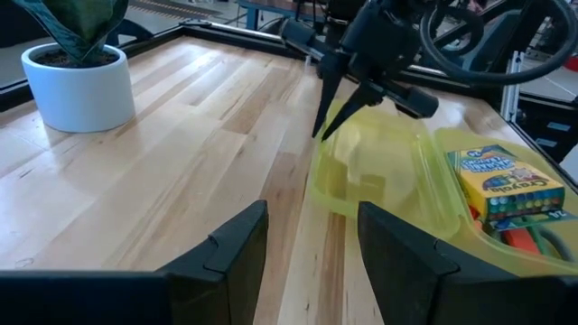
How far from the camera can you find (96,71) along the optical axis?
0.302 meters

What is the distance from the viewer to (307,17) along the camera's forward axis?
154.6 centimetres

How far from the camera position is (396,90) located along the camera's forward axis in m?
0.299

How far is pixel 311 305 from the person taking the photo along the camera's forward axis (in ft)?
0.666

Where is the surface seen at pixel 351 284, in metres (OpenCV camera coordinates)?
(0.046, 0.091, 0.221)

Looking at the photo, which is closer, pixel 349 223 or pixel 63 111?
pixel 349 223

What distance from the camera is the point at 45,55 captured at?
32.0cm

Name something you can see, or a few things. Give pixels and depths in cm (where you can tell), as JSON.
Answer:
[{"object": "green-yellow crayon box", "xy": [510, 184]}, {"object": "white pot", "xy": [77, 81], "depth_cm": 29.6}]

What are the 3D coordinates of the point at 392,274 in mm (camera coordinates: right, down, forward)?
(27, 30, 78)

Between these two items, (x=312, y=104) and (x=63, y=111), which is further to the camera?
(x=312, y=104)

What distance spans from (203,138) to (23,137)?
0.594 ft

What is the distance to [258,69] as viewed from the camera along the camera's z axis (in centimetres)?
58.5

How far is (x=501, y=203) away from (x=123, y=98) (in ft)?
1.327

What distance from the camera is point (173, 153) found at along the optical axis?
32.2cm

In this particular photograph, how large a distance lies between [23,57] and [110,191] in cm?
18.1

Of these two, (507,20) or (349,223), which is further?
(507,20)

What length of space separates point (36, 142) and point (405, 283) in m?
0.374

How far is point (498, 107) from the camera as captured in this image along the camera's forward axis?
618 mm
